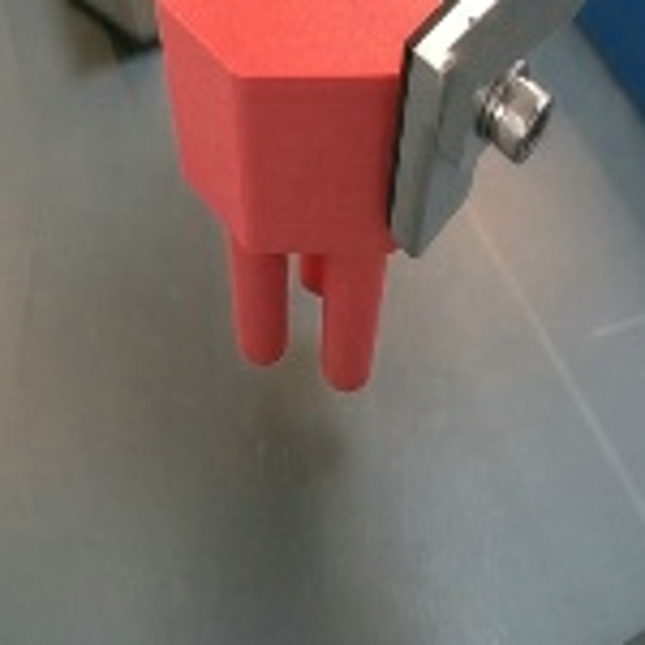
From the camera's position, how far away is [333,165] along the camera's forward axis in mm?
132

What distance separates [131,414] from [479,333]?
0.416ft

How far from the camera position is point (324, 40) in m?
0.121

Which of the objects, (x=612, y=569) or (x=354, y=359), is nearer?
(x=354, y=359)

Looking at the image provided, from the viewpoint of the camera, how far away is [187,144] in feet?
0.480

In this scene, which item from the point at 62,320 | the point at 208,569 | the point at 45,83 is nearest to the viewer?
the point at 208,569

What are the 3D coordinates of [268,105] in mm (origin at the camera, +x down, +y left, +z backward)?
(-30, 10, -121)

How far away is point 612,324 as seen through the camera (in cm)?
25.2

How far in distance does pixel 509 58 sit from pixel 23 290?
0.205 metres

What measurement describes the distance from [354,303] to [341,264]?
13 millimetres

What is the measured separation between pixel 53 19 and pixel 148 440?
18.3 centimetres

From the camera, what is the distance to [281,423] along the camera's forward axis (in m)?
0.234

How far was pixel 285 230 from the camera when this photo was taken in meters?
0.145

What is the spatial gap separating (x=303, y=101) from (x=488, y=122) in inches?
1.30

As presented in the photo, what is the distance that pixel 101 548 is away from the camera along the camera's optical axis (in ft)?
0.705

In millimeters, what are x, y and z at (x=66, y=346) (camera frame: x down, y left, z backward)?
(6, 94, -244)

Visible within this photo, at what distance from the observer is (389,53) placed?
0.394 feet

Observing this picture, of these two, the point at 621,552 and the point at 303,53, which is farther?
the point at 621,552

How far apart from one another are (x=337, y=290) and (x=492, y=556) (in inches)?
3.55

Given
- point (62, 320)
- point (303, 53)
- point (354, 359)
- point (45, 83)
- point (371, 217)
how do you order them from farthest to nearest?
point (45, 83)
point (62, 320)
point (354, 359)
point (371, 217)
point (303, 53)

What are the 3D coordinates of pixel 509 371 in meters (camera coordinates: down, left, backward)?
(0.013, -0.066, -0.243)

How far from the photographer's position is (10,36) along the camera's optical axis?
12.31 inches

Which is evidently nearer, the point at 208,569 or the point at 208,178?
the point at 208,178
